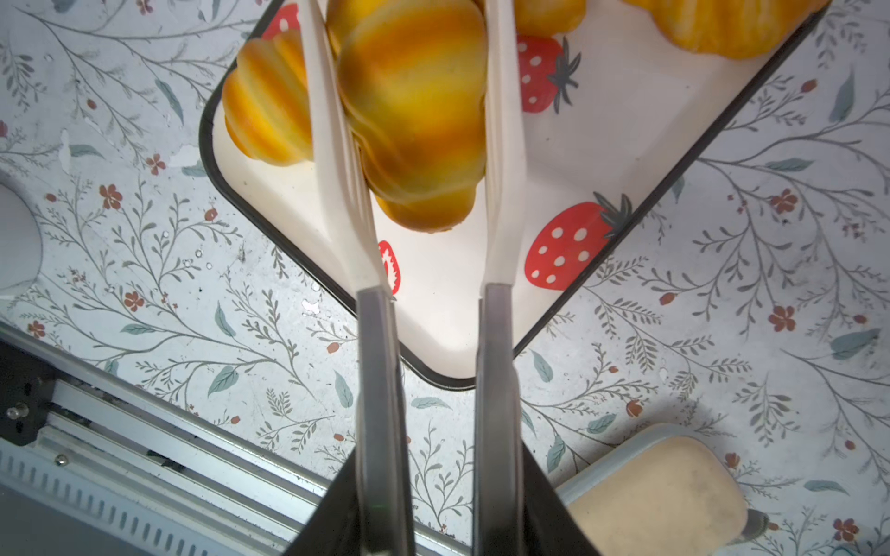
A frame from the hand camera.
- TCP delta to the glossy golden striped croissant seen at 414,110: left 0.9cm, then up 8.7cm, then forward 4.2cm
- sideways and up-down end effector shift to the white strawberry-print tray seen at 626,135: right 12.3cm, then up 7.1cm
- axial distance tip to the white strawberry-print tray seen at 626,135: 16.5cm
